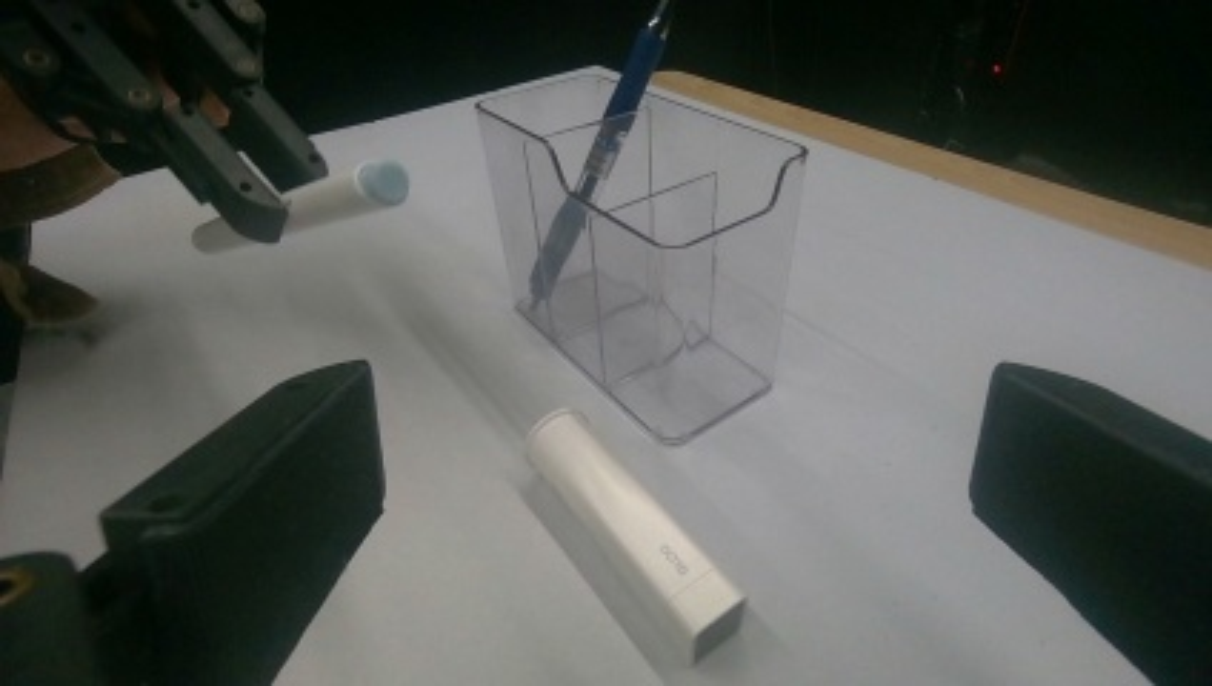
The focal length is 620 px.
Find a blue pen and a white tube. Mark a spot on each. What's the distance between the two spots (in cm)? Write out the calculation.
Blue pen: pixel (650, 41), depth ≈ 24.0 cm
White tube: pixel (670, 575), depth ≈ 17.2 cm
Gap in the image plane ≈ 18.1 cm
Depth gap = 24.0 − 17.2 = 6.8 cm
Total distance = √(gap in the image plane² + depth gap²) = √(18.1² + 6.8²) = 19.3 cm
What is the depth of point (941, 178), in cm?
44.8
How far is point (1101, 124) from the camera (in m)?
1.656
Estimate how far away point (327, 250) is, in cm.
37.6
